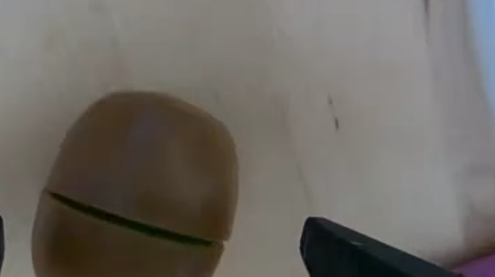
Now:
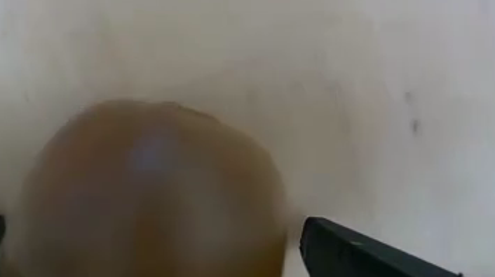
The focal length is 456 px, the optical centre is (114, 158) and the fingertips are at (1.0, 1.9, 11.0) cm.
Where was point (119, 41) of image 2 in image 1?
[125, 55]
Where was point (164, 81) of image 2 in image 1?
[155, 84]
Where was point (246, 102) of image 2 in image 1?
[213, 101]
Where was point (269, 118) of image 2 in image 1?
[230, 113]
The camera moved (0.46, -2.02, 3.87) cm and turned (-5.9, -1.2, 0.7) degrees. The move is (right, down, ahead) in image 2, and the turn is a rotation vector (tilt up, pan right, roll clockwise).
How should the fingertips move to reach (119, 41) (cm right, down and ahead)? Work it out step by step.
Match in image 1: (125, 55)
Lens distortion: small
With the camera's turn undone = (125, 55) rotated by (5.9, 1.2, -0.7) degrees = (133, 4)
Disparity in y = 4 - 41 = -37 px
Pixels from centre = 4 - 158 = -154 px
Depth = (focal length × move down - pixels from centre × move ahead) / disparity = (456 × (-2.02) - (-154) × 3.87) / (-37) = (-921.12 - (-595.98)) / (-37) = -325.14 / (-37) = 8.8 cm
Right of the camera = (x - centre x) × depth / focal length = (119 - 114) × 8.8 / 456 = 0.1 cm
Down from the camera = (y - centre y) × depth / focal length = (41 - 158) × 8.8 / 456 = -2.3 cm
From the fingertips = (right, down, depth) - fingertips = (0.1, -2.3, 8.8) - (1.0, 1.9, 11.0) = (-0.9, -4.2, -2.2) cm
Would closing now pinch that exact spot? no
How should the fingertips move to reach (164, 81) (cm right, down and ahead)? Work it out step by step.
Match in image 1: (155, 84)
Lens distortion: small
With the camera's turn undone = (155, 84) rotated by (5.9, 1.2, -0.7) degrees = (164, 34)
Disparity in y = 34 - 81 = -47 px
Pixels from centre = 34 - 158 = -124 px
Depth = (focal length × move down - pixels from centre × move ahead) / disparity = (456 × (-2.02) - (-124) × 3.87) / (-47) = (-921.12 - (-479.88)) / (-47) = -441.24 / (-47) = 9.4 cm
Right of the camera = (x - centre x) × depth / focal length = (164 - 114) × 9.4 / 456 = 1.0 cm
Down from the camera = (y - centre y) × depth / focal length = (81 - 158) × 9.4 / 456 = -1.6 cm
From the fingertips = (right, down, depth) - fingertips = (1.0, -1.6, 9.4) - (1.0, 1.9, 11.0) = (0.0, -3.5, -1.6) cm
Would closing now pinch that exact spot? no
